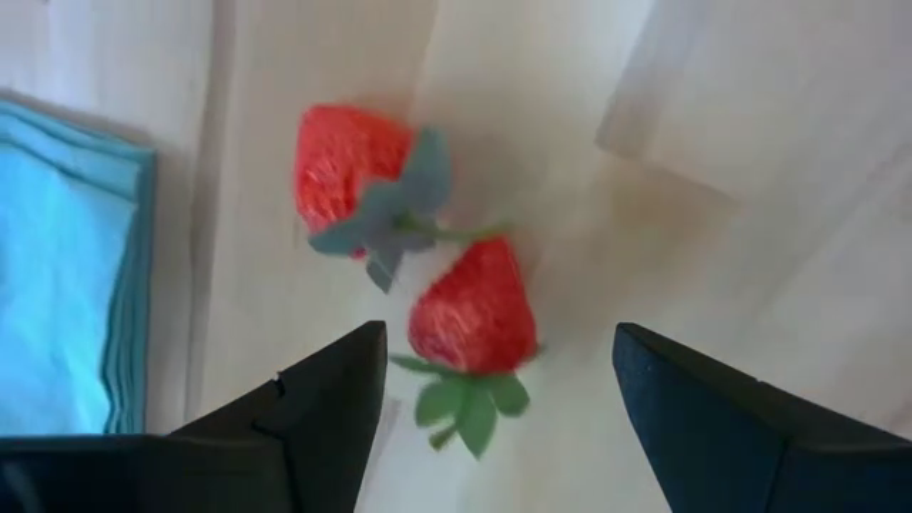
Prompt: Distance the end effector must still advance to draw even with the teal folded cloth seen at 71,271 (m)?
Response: Looks like 0.025m.

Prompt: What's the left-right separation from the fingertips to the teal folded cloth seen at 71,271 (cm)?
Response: Approximately 12.1cm left.

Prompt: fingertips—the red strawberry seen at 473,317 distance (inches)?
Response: roughly 0.4in

